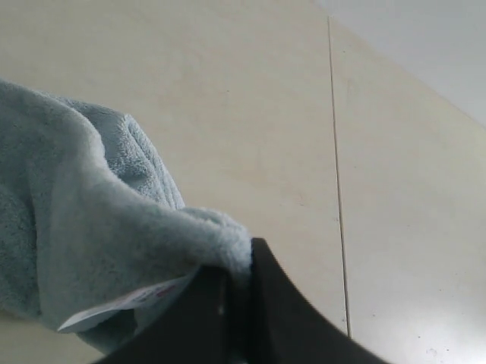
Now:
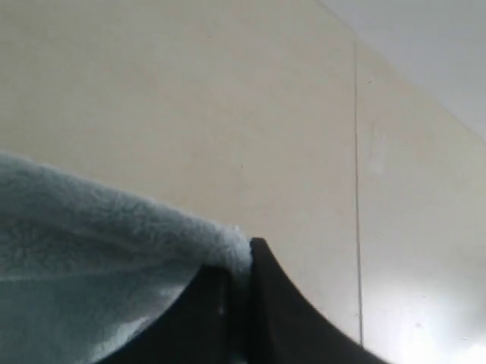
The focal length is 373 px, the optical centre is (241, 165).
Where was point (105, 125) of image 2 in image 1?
[114, 43]
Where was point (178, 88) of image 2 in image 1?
[170, 28]
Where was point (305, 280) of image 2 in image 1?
[290, 184]
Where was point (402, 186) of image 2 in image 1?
[384, 133]
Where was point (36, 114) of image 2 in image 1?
[63, 27]
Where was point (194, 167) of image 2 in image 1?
[186, 84]
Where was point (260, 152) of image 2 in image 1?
[243, 84]
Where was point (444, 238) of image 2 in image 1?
[434, 183]
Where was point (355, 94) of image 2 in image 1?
[330, 57]
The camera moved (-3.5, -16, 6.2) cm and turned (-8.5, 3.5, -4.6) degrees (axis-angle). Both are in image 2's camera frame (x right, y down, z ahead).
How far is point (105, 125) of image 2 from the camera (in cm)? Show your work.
In image 1: (114, 43)
Lens distortion: small
With the camera's turn undone = (114, 43) rotated by (8.5, -3.5, 4.6) degrees = (92, -38)
Disparity in y = -38 - 125 = -163 px
Pixels from centre = -38 - 165 = -203 px
Depth = (focal length · move down - pixels from centre · move ahead) / disparity = (373 · (-16) - (-203) · 6.2) / (-163) = (-5968 - (-1258.6)) / (-163) = -4709.4 / (-163) = 28.9 cm
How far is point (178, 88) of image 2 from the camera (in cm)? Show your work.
In image 1: (170, 28)
Lens distortion: small
With the camera's turn undone = (170, 28) rotated by (8.5, -3.5, 4.6) degrees = (155, -48)
Disparity in y = -48 - 88 = -136 px
Pixels from centre = -48 - 165 = -213 px
Depth = (focal length · move down - pixels from centre · move ahead) / disparity = (373 · (-16) - (-213) · 6.2) / (-136) = (-5968 - (-1320.6)) / (-136) = -4647.4 / (-136) = 34.2 cm
